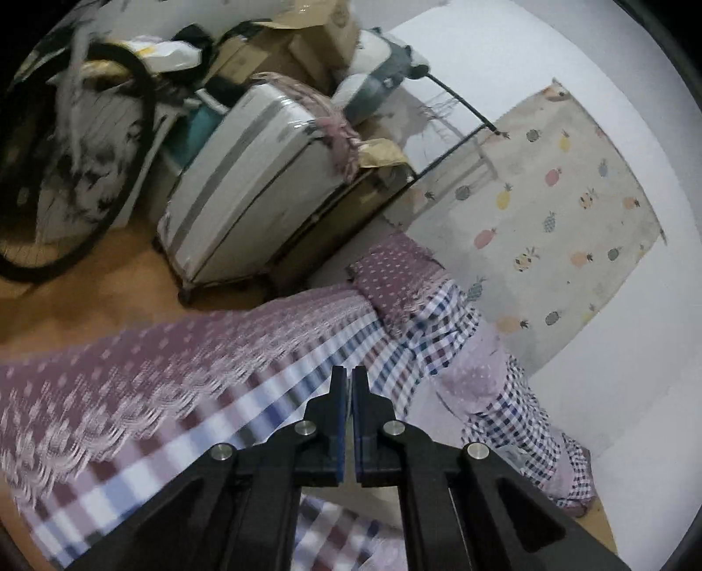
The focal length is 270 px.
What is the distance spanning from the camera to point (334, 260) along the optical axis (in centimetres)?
135.9

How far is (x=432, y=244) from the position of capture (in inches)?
51.92

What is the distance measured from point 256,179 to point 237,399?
0.633 m

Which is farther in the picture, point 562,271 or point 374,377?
point 562,271

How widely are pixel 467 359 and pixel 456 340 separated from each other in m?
0.076

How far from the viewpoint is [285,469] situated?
6.1 centimetres

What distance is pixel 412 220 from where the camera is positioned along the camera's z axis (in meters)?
1.328

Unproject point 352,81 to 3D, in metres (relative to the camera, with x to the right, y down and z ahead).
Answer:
(0.025, -0.887, 0.798)

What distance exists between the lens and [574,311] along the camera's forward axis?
1.096 metres

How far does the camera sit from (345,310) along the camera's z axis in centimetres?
61.3

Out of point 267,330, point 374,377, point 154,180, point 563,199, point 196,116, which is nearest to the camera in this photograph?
point 267,330

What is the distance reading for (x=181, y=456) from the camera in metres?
0.162

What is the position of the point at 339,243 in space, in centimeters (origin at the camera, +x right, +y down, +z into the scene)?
(-2.9, -28.4, 122.3)

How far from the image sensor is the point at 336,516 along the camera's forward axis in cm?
23.4

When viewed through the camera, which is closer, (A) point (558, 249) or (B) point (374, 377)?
(B) point (374, 377)

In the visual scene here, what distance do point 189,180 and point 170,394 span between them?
850 mm

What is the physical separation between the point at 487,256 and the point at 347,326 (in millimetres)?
1016
